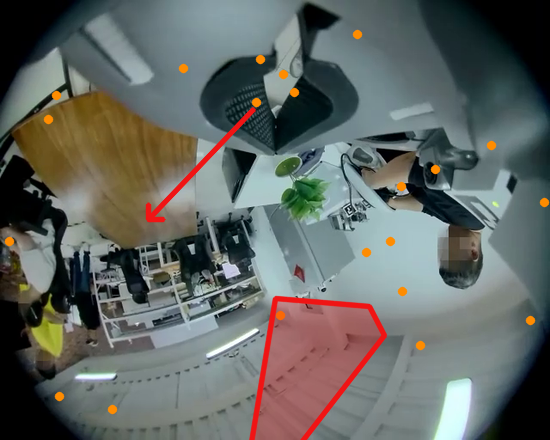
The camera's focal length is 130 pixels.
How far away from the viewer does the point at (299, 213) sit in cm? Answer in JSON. {"value_cm": 39.5}
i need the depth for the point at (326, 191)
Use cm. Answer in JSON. {"value_cm": 63.8}
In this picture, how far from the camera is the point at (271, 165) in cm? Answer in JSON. {"value_cm": 53.2}
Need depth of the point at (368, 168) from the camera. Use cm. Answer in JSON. {"value_cm": 56.8}
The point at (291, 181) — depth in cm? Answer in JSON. {"value_cm": 72.9}
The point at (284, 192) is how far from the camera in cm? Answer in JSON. {"value_cm": 41.3}
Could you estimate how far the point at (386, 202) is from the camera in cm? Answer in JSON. {"value_cm": 55.3}
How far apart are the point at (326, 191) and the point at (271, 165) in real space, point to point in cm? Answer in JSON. {"value_cm": 31.0}
